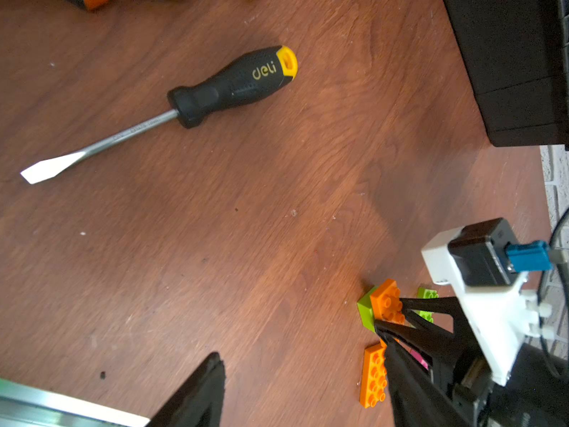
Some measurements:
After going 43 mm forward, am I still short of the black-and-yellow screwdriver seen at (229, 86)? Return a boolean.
True
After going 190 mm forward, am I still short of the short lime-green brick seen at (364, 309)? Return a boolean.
False
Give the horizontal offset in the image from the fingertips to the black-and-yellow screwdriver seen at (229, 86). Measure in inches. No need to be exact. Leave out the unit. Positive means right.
-2
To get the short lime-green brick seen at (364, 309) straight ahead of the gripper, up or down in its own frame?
down
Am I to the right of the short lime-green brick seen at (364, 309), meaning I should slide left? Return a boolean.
False
